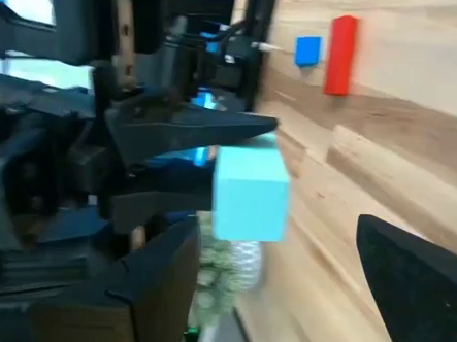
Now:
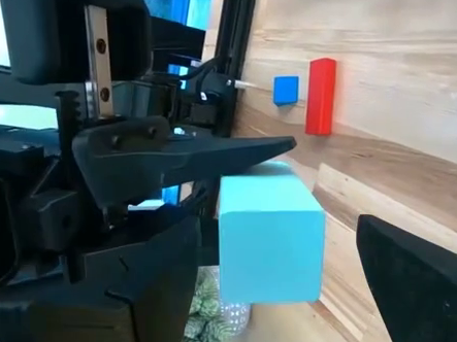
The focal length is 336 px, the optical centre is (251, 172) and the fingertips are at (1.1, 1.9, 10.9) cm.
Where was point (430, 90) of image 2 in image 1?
[448, 44]
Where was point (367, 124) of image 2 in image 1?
[383, 83]
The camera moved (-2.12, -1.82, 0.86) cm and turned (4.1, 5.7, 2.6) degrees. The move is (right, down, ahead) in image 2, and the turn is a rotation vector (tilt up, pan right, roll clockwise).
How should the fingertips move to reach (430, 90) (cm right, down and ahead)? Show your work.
Match in image 1: (448, 44)
Lens distortion: small
Without the rotation = (448, 44) rotated by (-4.1, -5.7, -2.6) degrees = (396, 69)
Shift in x = 396 - 430 = -34 px
Pixels from centre = 396 - 251 = 145 px
Depth = (focal length * move right - pixels from centre * move ahead) / shift = (336 * (-2.12) - 145 * 0.86) / (-34) = (-712.32 - 124.7) / (-34) = -837.02 / (-34) = 24.6 cm
Right of the camera ≈ 13.3 cm
Down from the camera ≈ -6.1 cm
From the fingertips = (right, down, depth) - fingertips = (13.3, -6.1, 24.6) - (1.1, 1.9, 10.9) = (12.2, -8.0, 13.7) cm
Would closing now pinch that exact spot? no
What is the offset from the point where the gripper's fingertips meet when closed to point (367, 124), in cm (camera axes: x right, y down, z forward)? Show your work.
Match in image 1: (383, 83)
Lens distortion: small
Without the rotation = (383, 83) rotated by (-4.1, -5.7, -2.6) degrees = (341, 106)
Shift in x = 341 - 367 = -26 px
Pixels from centre = 341 - 251 = 90 px
Depth = (focal length * move right - pixels from centre * move ahead) / shift = (336 * (-2.12) - 90 * 0.86) / (-26) = (-712.32 - 77.4) / (-26) = -789.72 / (-26) = 30.4 cm
Right of the camera ≈ 10.6 cm
Down from the camera ≈ -4.4 cm
From the fingertips = (right, down, depth) - fingertips = (10.6, -4.4, 30.4) - (1.1, 1.9, 10.9) = (9.5, -6.3, 19.5) cm
Would closing now pinch that exact spot? no
